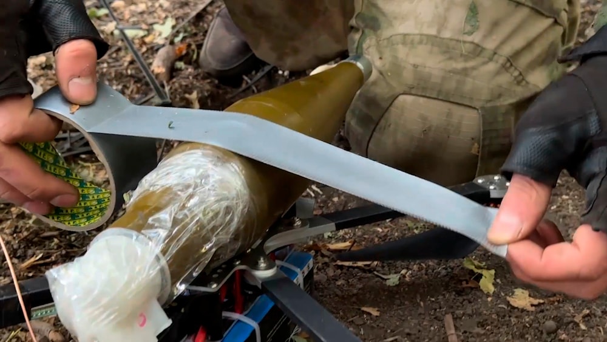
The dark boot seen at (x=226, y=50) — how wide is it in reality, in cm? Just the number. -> 9.4
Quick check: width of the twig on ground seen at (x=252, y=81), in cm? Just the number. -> 0.7
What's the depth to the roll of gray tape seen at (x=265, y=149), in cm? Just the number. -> 72.5
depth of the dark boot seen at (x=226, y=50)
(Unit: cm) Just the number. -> 130.1
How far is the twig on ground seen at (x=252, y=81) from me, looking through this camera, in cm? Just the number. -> 131.9
